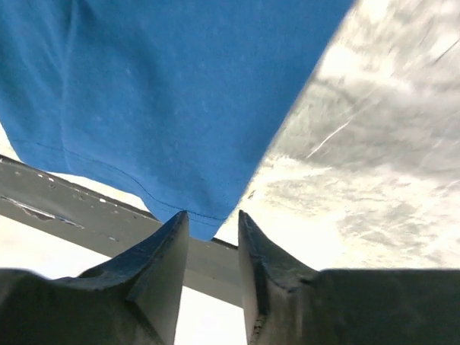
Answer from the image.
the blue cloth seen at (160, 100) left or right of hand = Left
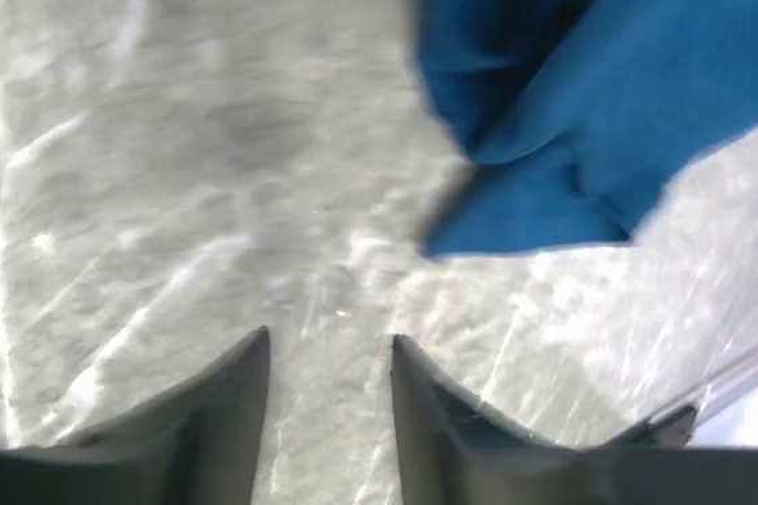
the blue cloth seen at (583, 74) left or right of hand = Right
